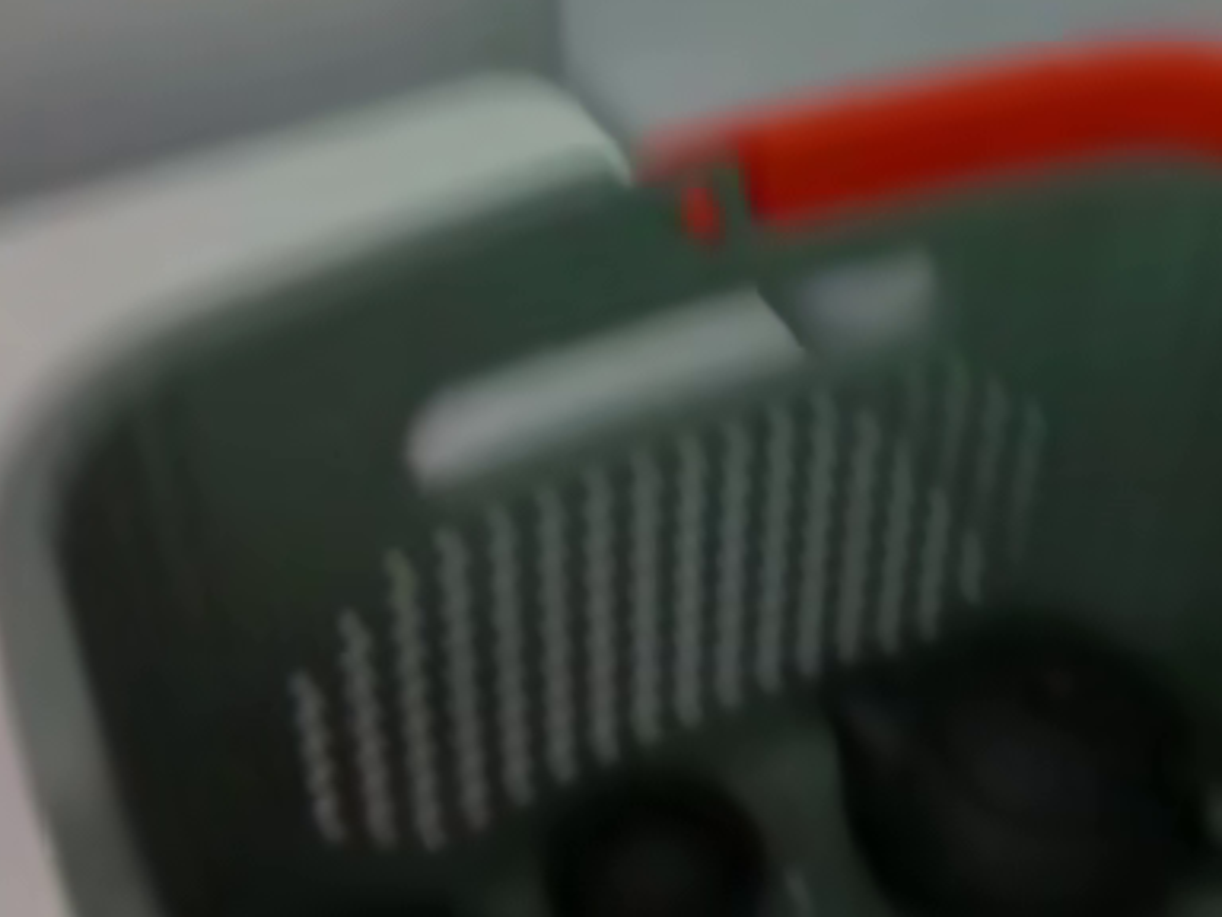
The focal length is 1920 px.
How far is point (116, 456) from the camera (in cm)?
30.5
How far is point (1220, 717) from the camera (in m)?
0.498
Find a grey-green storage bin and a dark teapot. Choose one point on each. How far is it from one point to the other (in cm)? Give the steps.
Grey-green storage bin: at (1159, 345), depth ≈ 45.3 cm
Dark teapot: at (1039, 797), depth ≈ 45.8 cm
Difference in the image plane ≈ 11.1 cm
Depth difference = 45.8 - 45.3 = 0.5 cm
Total distance = sqrt(difference in the image plane^2 + depth difference^2) = sqrt(11.1^2 + 0.5^2) = 11.1 cm
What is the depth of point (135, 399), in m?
0.306
